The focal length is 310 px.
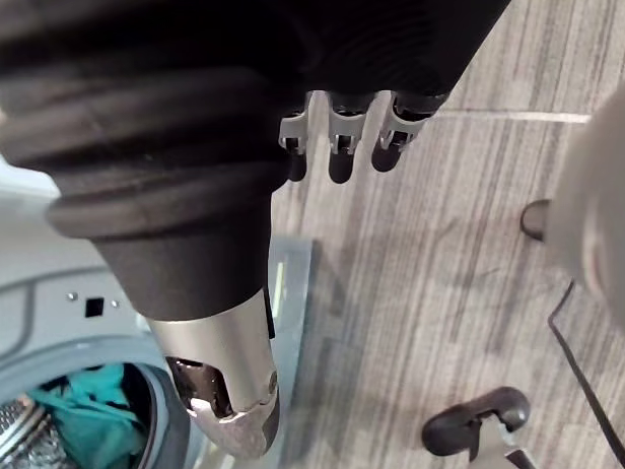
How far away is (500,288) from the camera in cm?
51.3

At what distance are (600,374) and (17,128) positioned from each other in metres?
0.687

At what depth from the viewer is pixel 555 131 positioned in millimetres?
485

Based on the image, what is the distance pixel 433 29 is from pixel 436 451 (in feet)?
2.168

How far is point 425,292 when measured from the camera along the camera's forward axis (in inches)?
21.42

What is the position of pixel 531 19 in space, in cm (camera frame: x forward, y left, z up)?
(50.2, -34.4, 33.8)

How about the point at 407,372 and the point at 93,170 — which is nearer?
the point at 93,170

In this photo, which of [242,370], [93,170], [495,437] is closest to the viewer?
[93,170]

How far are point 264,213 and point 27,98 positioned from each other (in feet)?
0.130

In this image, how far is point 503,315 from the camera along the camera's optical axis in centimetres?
51.3

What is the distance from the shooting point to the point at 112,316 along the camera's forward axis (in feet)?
0.826

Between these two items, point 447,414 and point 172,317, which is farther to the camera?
point 447,414

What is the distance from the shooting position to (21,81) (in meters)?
0.040

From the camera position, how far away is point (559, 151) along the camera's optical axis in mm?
483

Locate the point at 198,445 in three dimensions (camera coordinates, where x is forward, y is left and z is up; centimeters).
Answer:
(37.6, 14.6, -27.0)

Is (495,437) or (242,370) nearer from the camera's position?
(242,370)

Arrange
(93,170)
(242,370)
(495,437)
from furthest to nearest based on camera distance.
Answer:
1. (495,437)
2. (242,370)
3. (93,170)

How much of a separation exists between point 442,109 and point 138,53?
1.927ft

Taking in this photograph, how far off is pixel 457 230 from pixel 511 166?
12.7cm

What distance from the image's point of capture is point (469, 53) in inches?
3.03

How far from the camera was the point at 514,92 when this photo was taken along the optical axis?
1.659ft

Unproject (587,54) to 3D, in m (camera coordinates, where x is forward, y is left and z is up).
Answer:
(0.475, -0.413, 0.270)

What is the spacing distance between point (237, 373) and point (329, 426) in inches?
25.10
